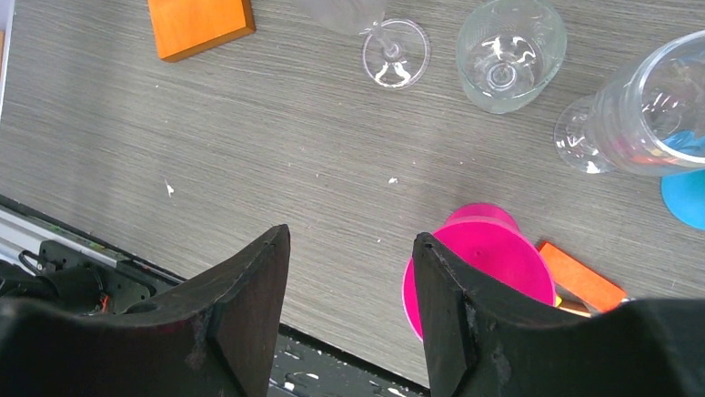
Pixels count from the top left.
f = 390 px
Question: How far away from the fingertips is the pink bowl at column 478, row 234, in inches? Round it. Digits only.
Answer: 4

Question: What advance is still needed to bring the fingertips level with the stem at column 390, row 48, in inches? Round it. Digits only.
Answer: 11

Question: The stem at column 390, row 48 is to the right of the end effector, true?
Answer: yes

